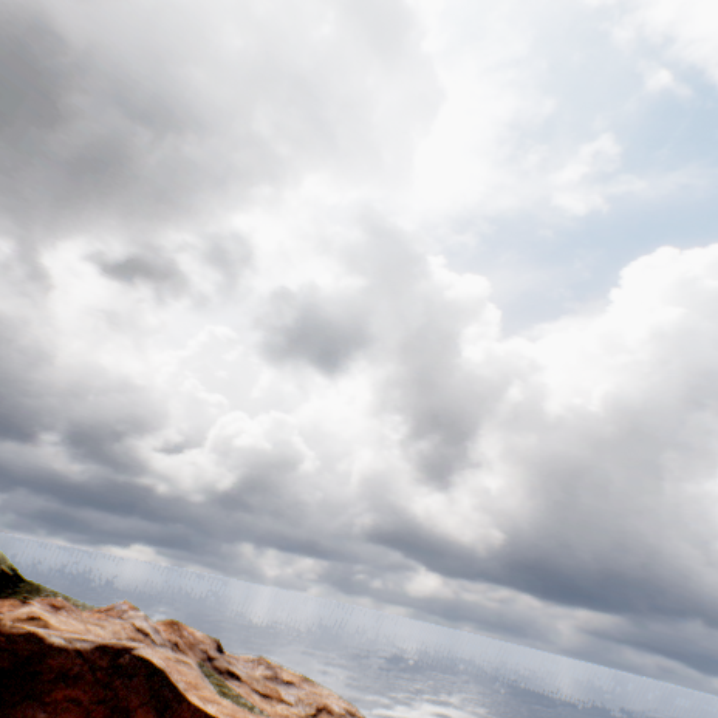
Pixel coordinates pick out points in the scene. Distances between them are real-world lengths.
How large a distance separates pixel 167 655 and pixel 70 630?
31.0 ft

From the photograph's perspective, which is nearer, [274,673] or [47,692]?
[47,692]

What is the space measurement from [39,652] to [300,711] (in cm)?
2677

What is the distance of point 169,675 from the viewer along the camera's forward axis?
2724 centimetres

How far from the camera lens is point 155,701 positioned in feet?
85.8

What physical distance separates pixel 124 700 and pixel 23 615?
26.1 feet

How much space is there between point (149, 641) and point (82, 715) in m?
11.8

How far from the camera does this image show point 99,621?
115 ft

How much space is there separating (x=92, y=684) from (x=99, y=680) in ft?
1.28

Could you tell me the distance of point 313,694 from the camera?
4863 cm

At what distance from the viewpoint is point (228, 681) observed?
139ft

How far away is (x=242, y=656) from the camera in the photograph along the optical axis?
47718 mm

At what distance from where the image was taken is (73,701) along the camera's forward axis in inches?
982

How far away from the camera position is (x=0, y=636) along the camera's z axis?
83.2 ft

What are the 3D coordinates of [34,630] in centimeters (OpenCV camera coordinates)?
(-1740, 1422, 2628)

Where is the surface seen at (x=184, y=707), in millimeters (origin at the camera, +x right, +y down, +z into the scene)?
(-9182, 17689, 26342)

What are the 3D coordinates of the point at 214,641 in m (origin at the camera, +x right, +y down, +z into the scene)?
(-13.16, 24.51, 44.89)

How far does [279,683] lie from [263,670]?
68.2 inches

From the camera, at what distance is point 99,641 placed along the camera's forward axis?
89.7ft
